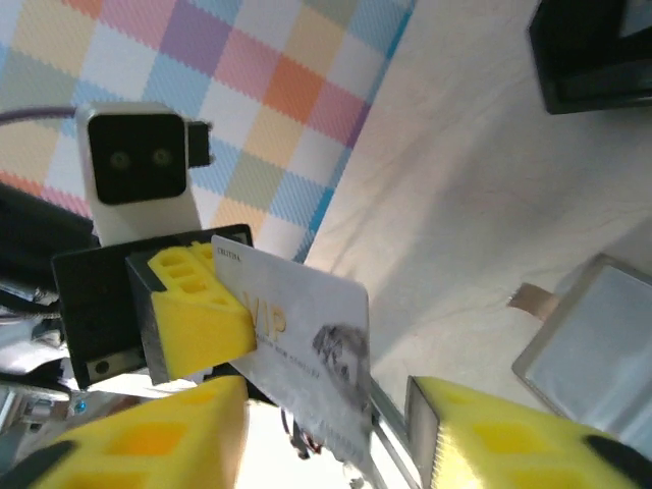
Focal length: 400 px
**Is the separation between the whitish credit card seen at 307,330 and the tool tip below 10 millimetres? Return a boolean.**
False

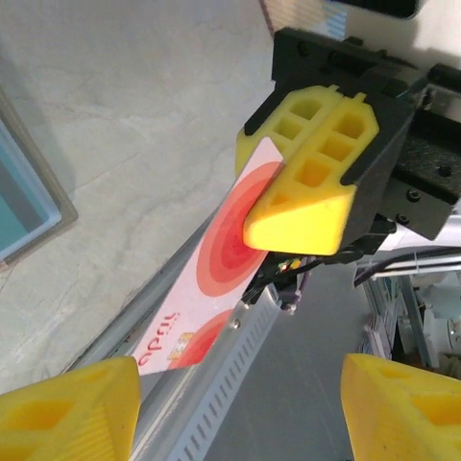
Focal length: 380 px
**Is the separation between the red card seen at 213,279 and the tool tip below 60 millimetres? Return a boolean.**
True

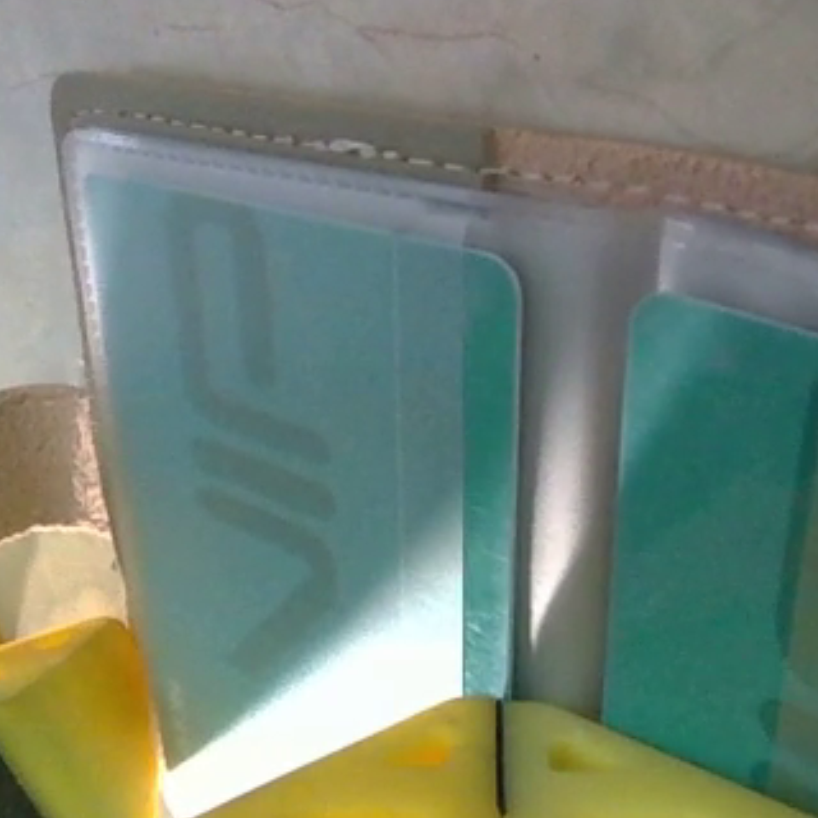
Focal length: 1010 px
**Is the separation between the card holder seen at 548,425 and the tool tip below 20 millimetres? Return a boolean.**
False

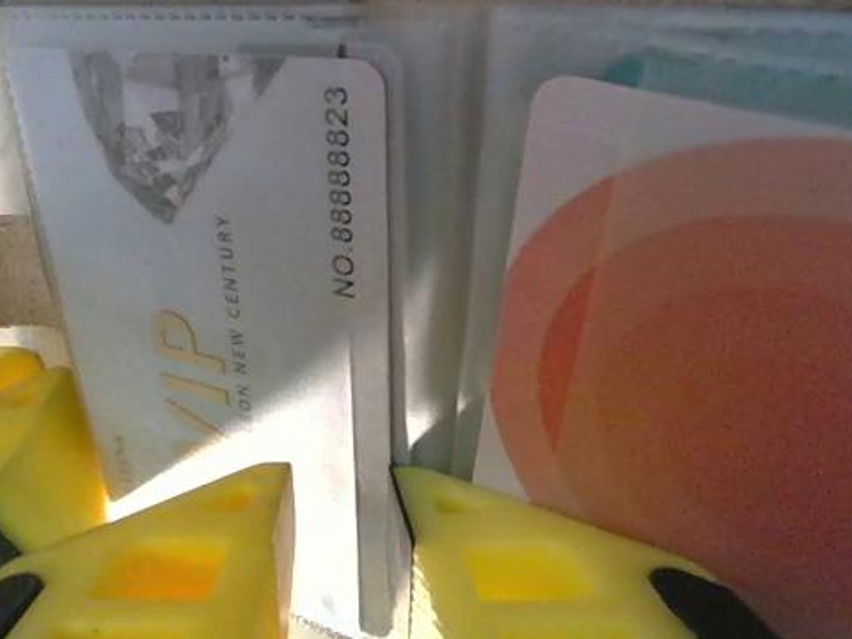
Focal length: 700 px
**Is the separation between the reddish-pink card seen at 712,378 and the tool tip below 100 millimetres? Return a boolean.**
True

